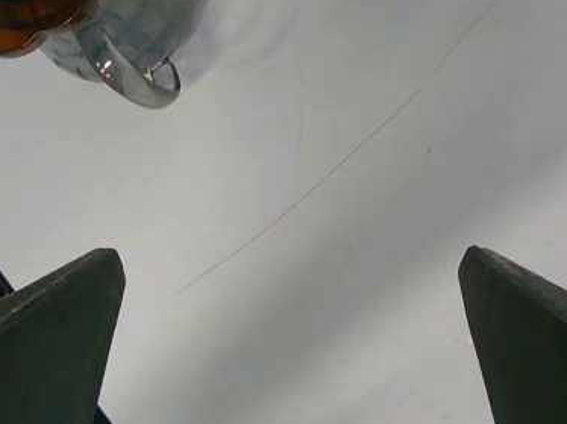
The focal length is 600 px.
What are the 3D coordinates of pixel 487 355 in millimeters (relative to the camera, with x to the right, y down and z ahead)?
(45, 32, 132)

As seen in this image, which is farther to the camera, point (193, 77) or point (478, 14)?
point (193, 77)

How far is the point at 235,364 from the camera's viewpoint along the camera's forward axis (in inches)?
14.15

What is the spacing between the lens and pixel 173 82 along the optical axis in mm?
316

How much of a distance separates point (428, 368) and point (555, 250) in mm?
94

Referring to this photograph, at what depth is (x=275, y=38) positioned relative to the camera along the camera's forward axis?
331mm

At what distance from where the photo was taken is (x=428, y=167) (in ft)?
1.045

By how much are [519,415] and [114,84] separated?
22.5 cm

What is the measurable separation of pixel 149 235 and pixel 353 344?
138mm

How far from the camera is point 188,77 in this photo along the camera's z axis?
1.134ft

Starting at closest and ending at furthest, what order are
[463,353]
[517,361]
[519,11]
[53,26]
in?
[517,361]
[53,26]
[519,11]
[463,353]

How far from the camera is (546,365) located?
0.100 m

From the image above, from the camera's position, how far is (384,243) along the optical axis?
329 mm

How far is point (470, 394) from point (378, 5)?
0.219 meters

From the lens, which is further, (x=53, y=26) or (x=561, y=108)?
(x=561, y=108)

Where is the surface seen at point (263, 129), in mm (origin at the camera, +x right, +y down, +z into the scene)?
(-12, -47, 338)

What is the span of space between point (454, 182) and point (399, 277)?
0.060 meters

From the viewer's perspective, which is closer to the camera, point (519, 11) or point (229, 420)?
point (519, 11)

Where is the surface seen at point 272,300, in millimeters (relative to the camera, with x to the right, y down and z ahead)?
(-6, 52, 349)

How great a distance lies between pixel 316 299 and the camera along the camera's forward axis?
1.123 ft

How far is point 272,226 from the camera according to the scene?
1.127 ft

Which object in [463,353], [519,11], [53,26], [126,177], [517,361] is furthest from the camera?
[126,177]

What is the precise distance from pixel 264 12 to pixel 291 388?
0.714 feet
